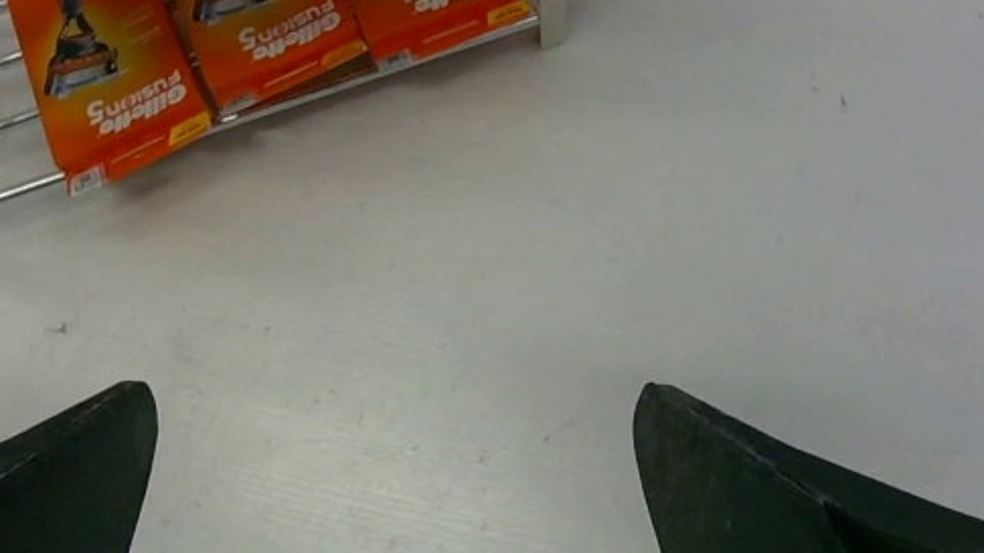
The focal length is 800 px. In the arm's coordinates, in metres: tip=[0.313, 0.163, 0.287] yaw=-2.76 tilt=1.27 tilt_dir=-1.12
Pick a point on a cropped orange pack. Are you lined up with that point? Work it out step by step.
Cropped orange pack: at (270, 23)
Where the gripper would land, going straight down: (503, 532)
Offset right in the picture ≈ -0.125 m
Offset up in the picture ≈ 0.303 m
Picture right, in the arm's axes = (cos(yaw), sin(yaw)) = (cos(-2.76), sin(-2.76)) = (-0.928, -0.372)
Picture up, in the arm's axes = (-sin(yaw), cos(yaw)) = (0.372, -0.928)
Move = offset right · picture right + offset up · picture up = -0.125 · (-0.928, -0.372) + 0.303 · (0.372, -0.928) = (0.229, -0.235) m
Target = tip + move = (0.313, 0.163) + (0.229, -0.235) = (0.542, -0.072) m
Distance to move = √(0.229² + (-0.235)²) = 0.328 m
Lined up (within 0.02 m)? 0.328 ≥ 0.02, so no
